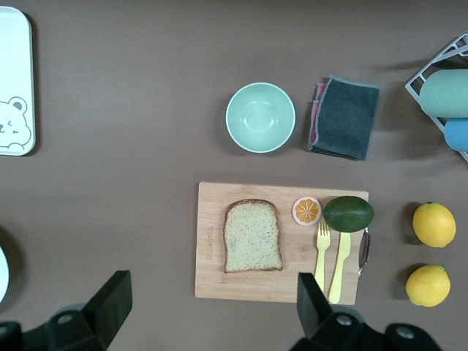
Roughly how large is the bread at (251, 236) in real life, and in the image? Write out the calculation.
Actual size ≈ 14.5 cm
Edges: (250, 199), (253, 269)
Size in pixels = √((253 - 250)² + (269 - 199)²) = 70 px
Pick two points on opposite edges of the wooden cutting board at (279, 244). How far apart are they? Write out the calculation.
Actual size ≈ 23.9 cm
Edges: (277, 301), (283, 186)
Size in pixels = √((283 - 277)² + (301 - 186)²) = 115 px
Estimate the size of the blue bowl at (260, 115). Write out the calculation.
Actual size ≈ 12.0 cm
Edges: (260, 82), (260, 152)
Size in pixels = 152 - 82 = 70 px
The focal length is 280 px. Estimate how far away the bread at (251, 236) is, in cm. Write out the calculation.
Distance from the camera = focal length × actual size / size in pixels = 280 × 14.5 / 70 = 58.0 cm
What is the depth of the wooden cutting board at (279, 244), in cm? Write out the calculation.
Distance from the camera = focal length × actual size / size in pixels = 280 × 23.9 / 115 = 58.2 cm
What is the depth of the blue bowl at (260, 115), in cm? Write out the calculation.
Distance from the camera = focal length × actual size / size in pixels = 280 × 12.0 / 70 = 48.0 cm
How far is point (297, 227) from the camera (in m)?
0.556
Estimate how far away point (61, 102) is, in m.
0.540
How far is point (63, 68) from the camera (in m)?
0.532
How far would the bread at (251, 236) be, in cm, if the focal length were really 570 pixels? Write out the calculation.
Distance from the camera = focal length × actual size / size in pixels = 570 × 14.5 / 70 = 118.1 cm
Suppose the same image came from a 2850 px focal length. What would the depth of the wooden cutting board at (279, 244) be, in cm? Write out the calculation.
Distance from the camera = focal length × actual size / size in pixels = 2850 × 23.9 / 115 = 592.3 cm
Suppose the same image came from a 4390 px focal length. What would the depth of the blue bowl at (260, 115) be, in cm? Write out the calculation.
Distance from the camera = focal length × actual size / size in pixels = 4390 × 12.0 / 70 = 752.6 cm
